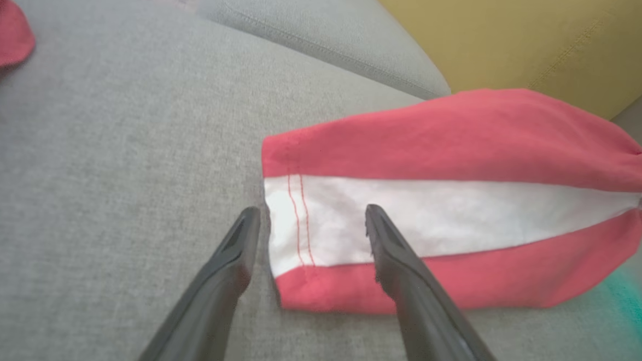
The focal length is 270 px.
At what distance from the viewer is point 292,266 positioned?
10.5 centimetres

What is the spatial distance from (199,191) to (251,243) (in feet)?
0.148

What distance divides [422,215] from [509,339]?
0.083 metres

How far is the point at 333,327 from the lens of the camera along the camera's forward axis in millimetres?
102

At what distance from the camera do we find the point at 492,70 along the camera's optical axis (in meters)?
0.605

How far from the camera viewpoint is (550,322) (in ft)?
0.507

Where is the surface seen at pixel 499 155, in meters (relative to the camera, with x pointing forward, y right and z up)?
(0.135, 0.089, 0.013)

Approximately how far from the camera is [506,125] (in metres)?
0.143

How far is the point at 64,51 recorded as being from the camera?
0.140 m

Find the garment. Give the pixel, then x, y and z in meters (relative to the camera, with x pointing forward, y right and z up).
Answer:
(453,147), at (0.130, 0.063, 0.016)

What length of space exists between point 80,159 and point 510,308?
0.737 ft

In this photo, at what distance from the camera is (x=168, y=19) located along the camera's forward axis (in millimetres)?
222

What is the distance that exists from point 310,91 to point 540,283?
0.651ft

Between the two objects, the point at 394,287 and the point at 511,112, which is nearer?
the point at 394,287

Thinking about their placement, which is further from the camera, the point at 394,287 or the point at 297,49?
the point at 297,49

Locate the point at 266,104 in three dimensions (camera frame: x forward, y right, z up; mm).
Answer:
(181, -37, 51)

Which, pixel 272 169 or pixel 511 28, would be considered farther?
pixel 511 28

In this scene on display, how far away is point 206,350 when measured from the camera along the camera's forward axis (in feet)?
0.188
